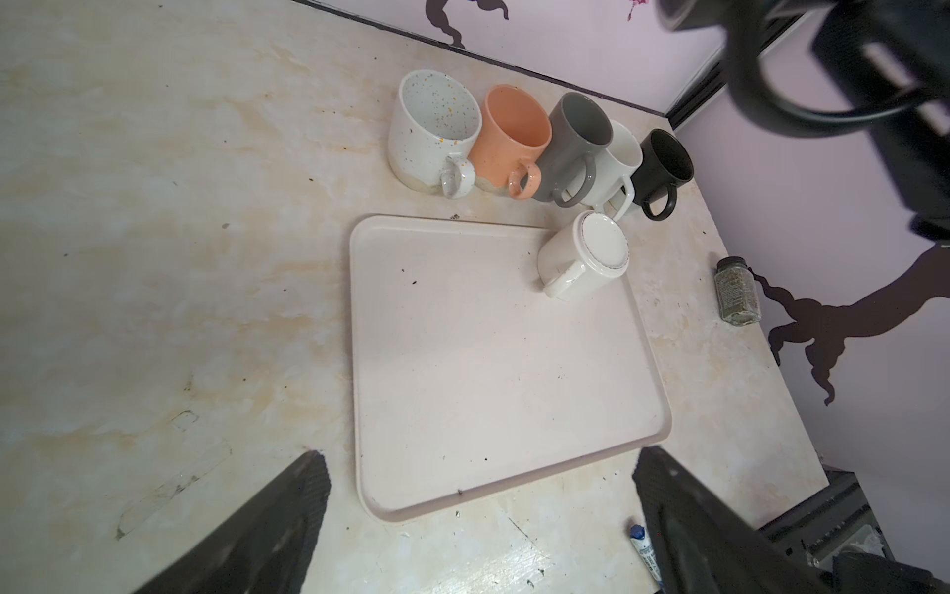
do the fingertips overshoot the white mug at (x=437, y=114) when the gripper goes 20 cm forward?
no

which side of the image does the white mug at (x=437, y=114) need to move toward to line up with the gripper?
right

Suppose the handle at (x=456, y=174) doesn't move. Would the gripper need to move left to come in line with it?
yes

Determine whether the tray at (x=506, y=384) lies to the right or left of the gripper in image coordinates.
right

